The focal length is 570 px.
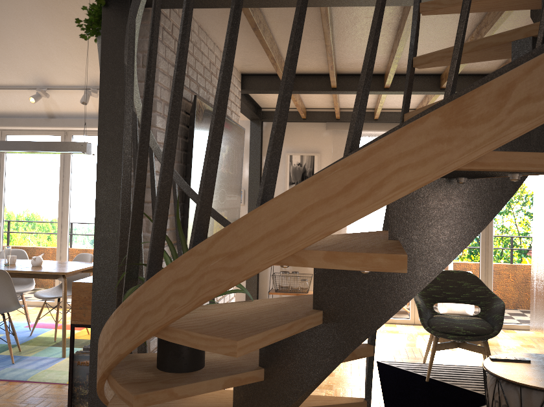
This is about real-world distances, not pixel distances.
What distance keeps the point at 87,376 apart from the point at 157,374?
62.4 inches

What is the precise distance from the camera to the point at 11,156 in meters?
7.48

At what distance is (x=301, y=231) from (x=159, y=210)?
1.78 feet

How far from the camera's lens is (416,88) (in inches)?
184

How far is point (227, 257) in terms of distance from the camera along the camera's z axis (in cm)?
137

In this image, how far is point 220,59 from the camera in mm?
4013

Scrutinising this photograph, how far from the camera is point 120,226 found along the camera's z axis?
2019 mm

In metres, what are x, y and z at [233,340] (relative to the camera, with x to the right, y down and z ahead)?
(-0.09, 0.33, 1.40)

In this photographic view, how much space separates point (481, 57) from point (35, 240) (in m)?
6.65

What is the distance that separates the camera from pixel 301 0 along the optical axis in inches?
53.4

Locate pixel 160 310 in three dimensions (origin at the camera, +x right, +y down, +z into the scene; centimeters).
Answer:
(-29, 28, 151)

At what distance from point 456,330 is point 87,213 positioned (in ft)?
15.6

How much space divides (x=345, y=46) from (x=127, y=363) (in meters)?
2.67

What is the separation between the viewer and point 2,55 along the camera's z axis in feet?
21.1

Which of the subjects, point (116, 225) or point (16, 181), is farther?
point (16, 181)

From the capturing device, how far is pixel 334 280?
1.76 meters

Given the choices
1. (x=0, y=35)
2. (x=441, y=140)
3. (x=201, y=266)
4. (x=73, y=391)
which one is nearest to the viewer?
(x=441, y=140)

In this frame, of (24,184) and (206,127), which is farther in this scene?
(24,184)

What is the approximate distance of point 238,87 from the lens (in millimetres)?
4689

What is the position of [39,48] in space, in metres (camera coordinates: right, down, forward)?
(-2.55, -1.71, 6.30)

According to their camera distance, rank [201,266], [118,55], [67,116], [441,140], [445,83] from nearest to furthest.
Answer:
[441,140] < [201,266] < [118,55] < [445,83] < [67,116]

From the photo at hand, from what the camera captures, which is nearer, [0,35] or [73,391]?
[73,391]

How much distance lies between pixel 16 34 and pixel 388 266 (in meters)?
6.10
